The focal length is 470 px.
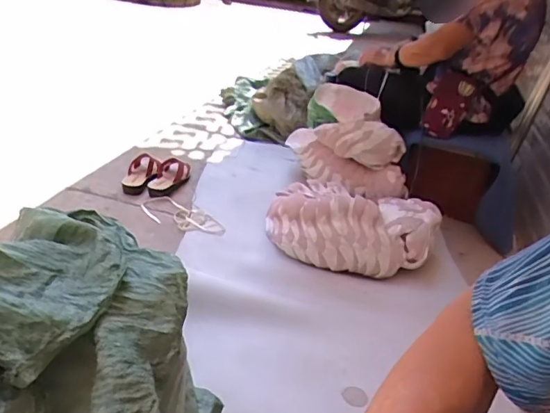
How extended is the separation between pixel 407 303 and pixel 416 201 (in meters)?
0.37

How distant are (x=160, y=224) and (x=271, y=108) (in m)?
0.99

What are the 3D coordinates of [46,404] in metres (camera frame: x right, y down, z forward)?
(-0.258, 0.223, 0.530)

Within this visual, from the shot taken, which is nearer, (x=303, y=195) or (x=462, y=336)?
(x=462, y=336)

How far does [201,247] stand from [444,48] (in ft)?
3.30

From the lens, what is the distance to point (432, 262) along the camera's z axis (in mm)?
1329

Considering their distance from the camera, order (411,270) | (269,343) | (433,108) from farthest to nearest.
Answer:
(433,108) > (411,270) > (269,343)

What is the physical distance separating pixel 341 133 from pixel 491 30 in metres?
0.52

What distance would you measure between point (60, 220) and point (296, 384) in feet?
1.80

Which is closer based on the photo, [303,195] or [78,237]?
[78,237]

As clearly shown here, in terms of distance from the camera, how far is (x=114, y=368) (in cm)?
51.8

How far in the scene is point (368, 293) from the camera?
1205 mm

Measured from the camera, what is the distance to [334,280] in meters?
1.23

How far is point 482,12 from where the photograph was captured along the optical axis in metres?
1.30

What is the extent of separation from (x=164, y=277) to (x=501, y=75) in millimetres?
1281

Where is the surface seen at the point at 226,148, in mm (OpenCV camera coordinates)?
(-211, -254, 2049)

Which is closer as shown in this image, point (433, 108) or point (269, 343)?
point (269, 343)

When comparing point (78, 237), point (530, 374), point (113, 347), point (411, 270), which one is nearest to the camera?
point (530, 374)

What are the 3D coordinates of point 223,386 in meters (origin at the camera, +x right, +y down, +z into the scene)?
(-0.095, 0.334, 0.869)

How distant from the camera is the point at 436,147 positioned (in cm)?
155.7

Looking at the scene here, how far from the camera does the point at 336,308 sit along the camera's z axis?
3.716ft

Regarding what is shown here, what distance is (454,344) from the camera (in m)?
0.31

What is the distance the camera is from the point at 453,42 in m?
1.49
